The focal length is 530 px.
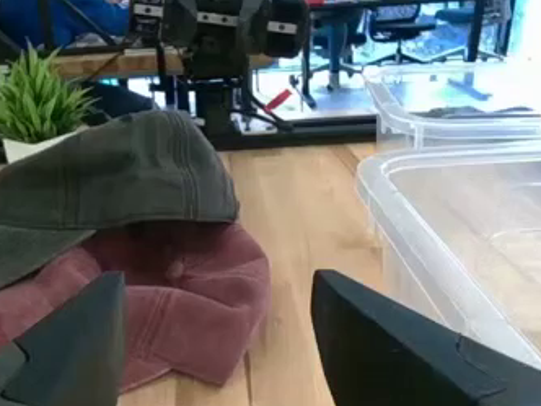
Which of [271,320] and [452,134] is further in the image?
[271,320]

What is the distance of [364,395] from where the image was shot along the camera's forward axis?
3.42 inches

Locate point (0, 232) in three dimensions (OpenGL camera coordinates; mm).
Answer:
(-197, -21, -359)

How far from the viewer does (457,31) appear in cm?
401.1

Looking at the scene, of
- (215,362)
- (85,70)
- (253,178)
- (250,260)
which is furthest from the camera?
(85,70)

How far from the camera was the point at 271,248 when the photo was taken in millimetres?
488

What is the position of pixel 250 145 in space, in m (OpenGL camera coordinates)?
(-0.032, 0.080, -0.752)

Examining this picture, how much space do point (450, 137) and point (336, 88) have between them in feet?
11.707

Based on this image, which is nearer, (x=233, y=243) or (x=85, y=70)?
(x=233, y=243)

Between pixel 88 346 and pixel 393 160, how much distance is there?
205mm

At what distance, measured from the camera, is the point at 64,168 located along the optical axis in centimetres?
36.8

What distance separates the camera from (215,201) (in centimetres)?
37.6

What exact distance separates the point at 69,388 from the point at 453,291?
13.9cm

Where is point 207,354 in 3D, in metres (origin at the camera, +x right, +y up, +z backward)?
(-0.040, -0.095, -0.330)

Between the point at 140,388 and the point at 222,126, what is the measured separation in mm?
476

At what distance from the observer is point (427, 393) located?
0.071 m

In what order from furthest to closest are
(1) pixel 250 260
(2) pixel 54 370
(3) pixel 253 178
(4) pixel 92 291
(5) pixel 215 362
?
(3) pixel 253 178
(1) pixel 250 260
(5) pixel 215 362
(4) pixel 92 291
(2) pixel 54 370

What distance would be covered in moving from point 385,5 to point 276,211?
3534mm

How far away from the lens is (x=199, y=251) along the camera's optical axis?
391mm

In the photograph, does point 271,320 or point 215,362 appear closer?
point 215,362

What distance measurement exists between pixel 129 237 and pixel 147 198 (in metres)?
0.050

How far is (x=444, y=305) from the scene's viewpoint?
173mm

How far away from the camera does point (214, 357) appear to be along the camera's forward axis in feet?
1.081
